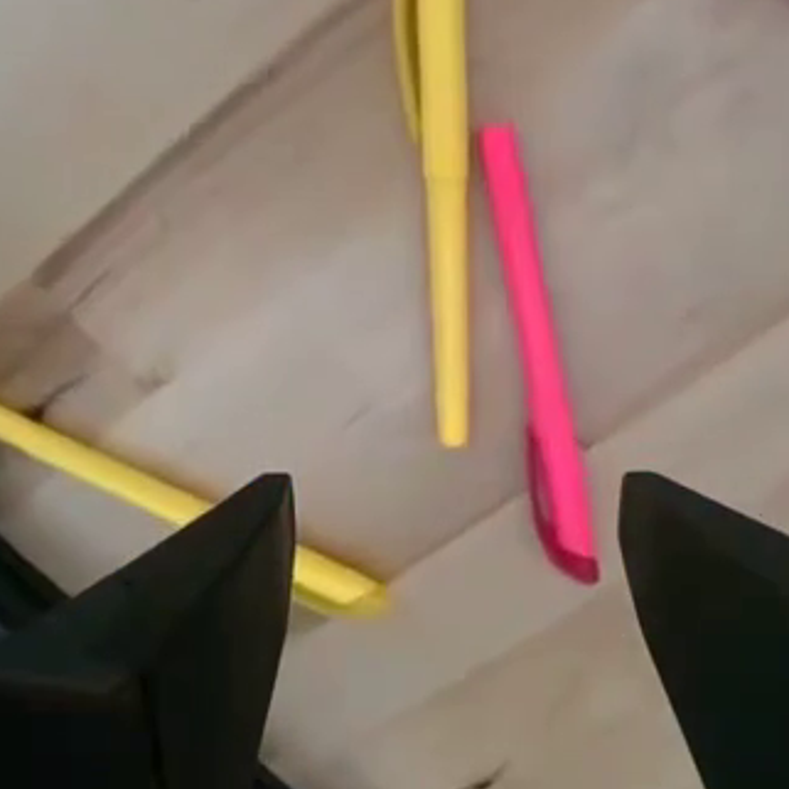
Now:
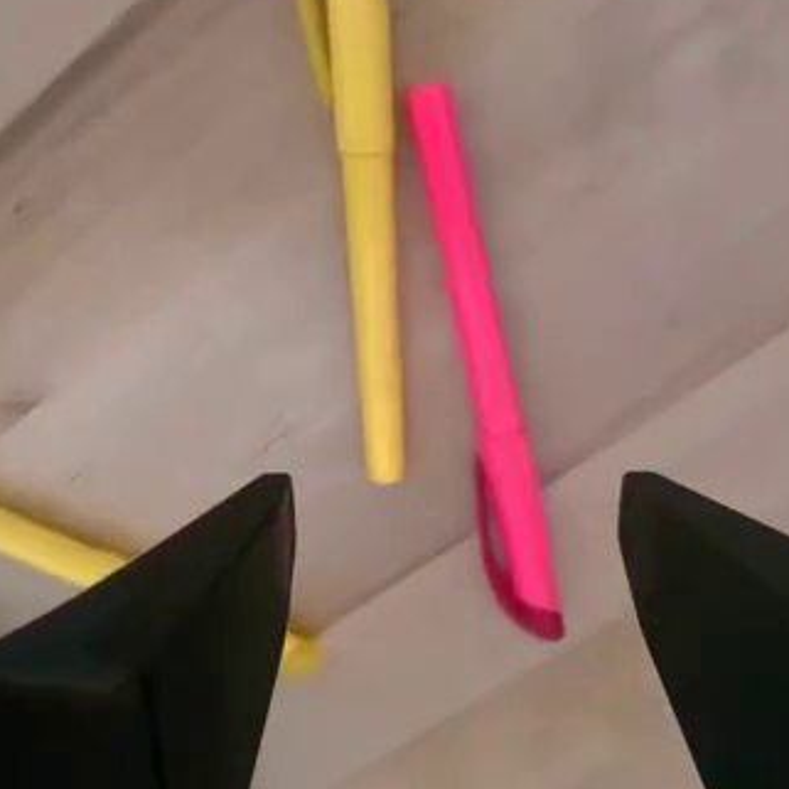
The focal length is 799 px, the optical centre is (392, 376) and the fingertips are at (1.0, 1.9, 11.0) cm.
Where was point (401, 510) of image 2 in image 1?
[465, 471]
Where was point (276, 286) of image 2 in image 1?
[367, 284]
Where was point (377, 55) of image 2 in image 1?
[457, 101]
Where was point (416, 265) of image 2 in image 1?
[481, 267]
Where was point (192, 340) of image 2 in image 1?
[297, 328]
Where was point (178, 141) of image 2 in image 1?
[294, 168]
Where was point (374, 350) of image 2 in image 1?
[447, 338]
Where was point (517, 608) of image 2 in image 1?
[561, 556]
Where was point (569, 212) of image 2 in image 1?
[604, 224]
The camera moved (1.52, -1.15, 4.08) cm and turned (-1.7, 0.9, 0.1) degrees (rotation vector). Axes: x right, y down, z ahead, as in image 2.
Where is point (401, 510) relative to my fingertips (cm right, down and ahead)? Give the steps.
In image 1: (465, 471)
Lens distortion: small
With the camera's turn undone = (465, 471) rotated by (1.7, -0.9, -0.1) degrees = (452, 447)
Parallax in y = 447 - 510 = -63 px
Pixels from centre = 447 - 376 = 71 px
Depth = (focal length × move down - pixels from centre × move ahead) / parallax = (799 × (-1.15) - 71 × 4.08) / (-63) = (-918.85 - 289.68) / (-63) = -1208.53 / (-63) = 19.2 cm
Right of the camera = (x - centre x) × depth / focal length = (401 - 392) × 19.2 / 799 = 0.2 cm
Down from the camera = (y - centre y) × depth / focal length = (510 - 376) × 19.2 / 799 = 3.2 cm
From the fingertips = (right, down, depth) - fingertips = (0.2, 3.2, 19.2) - (1.0, 1.9, 11.0) = (-0.8, 1.3, 8.2) cm
Between the fingers? no
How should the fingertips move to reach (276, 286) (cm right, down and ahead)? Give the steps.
In image 1: (367, 284)
Lens distortion: small
With the camera's turn undone = (367, 284) rotated by (1.7, -0.9, -0.1) degrees = (354, 260)
Parallax in x = 354 - 276 = 78 px
Pixels from centre = 354 - 392 = -38 px
Depth = (focal length × move right - pixels from centre × move ahead) / parallax = (799 × 1.52 - (-38) × 4.08) / 78 = (1214.48 - (-155.04)) / 78 = 1369.52 / 78 = 17.6 cm
Right of the camera = (x - centre x) × depth / focal length = (276 - 392) × 17.6 / 799 = -2.6 cm
Down from the camera = (y - centre y) × depth / focal length = (286 - 376) × 17.6 / 799 = -2.0 cm
From the fingertips = (right, down, depth) - fingertips = (-2.6, -2.0, 17.6) - (1.0, 1.9, 11.0) = (-3.6, -3.9, 6.6) cm
Between the fingers? no
